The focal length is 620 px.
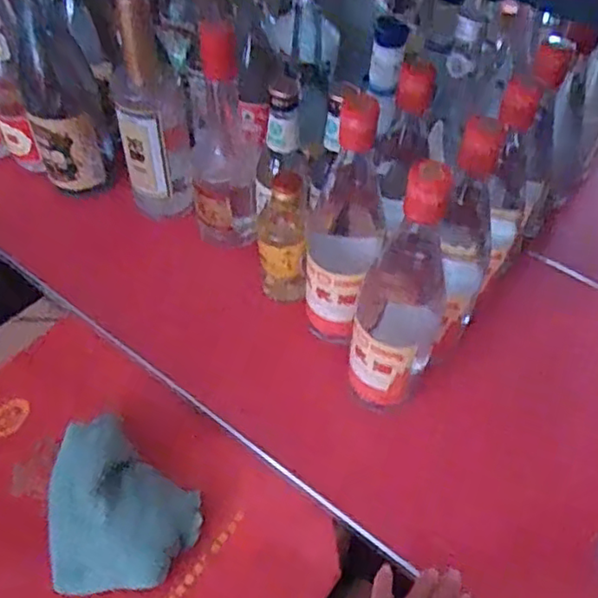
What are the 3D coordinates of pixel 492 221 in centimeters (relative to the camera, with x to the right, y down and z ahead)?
(16.5, -6.6, 52.8)

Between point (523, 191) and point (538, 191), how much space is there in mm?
49

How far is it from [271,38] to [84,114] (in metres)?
0.231

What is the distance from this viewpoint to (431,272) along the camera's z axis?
0.482 metres

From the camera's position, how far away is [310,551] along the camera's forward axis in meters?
0.537

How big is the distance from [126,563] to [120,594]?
0.080 feet

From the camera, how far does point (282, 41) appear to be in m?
0.657

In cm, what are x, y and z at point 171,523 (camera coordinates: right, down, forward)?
(-10.8, 18.9, 52.3)

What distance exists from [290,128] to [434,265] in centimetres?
20.8

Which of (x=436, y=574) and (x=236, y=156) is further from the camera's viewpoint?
(x=236, y=156)

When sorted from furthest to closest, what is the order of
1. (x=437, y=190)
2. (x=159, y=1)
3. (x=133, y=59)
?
(x=159, y=1), (x=133, y=59), (x=437, y=190)

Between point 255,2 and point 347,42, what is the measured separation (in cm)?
13.9

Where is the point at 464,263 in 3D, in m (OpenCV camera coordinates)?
(0.138, -0.029, 0.520)

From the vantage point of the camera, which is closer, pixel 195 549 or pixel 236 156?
pixel 195 549

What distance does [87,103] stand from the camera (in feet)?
2.321

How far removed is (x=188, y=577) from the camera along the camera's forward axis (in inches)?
20.30

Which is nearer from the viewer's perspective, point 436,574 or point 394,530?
point 436,574

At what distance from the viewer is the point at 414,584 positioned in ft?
1.561

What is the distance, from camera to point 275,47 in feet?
2.149

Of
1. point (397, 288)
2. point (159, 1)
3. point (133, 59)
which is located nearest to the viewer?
point (397, 288)

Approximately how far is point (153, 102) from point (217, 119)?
0.079 metres

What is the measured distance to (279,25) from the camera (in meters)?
0.649

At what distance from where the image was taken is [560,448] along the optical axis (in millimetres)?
599
